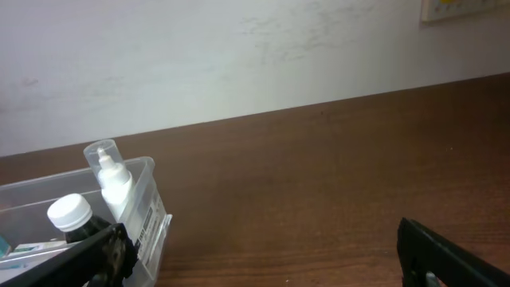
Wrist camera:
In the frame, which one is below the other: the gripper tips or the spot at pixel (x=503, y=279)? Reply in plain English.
The spot at pixel (x=503, y=279) appears below the gripper tips in the frame.
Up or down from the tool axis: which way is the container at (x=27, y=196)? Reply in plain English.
The gripper should go down.
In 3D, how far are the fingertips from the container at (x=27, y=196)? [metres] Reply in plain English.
0.374 m.
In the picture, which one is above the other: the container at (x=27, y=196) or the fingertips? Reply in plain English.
In the picture, the container at (x=27, y=196) is above the fingertips.
